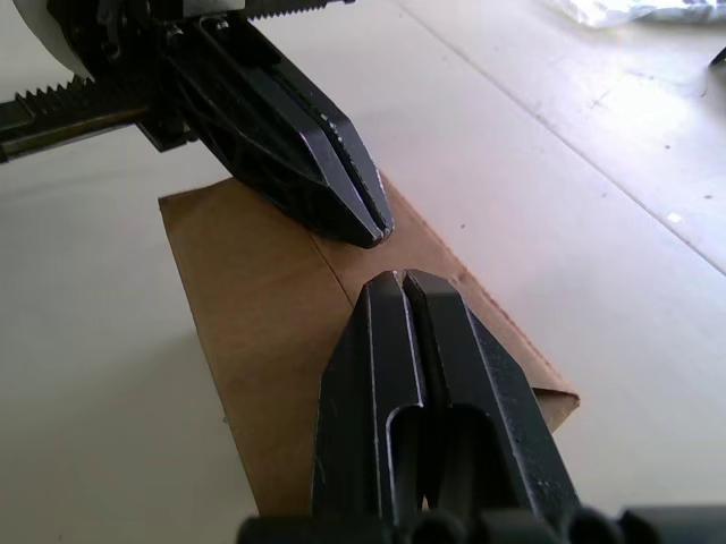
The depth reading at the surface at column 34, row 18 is 4.7 inches.
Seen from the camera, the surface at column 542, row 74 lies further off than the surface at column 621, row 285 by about 5.0 inches.
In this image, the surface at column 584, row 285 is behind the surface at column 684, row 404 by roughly 1.5 inches.
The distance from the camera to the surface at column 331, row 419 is 2.4 inches.
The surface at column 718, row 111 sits 11.2 inches from the camera.
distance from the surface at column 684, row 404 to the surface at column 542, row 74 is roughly 9.8 inches
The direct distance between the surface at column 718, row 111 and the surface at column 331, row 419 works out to 13.7 inches.
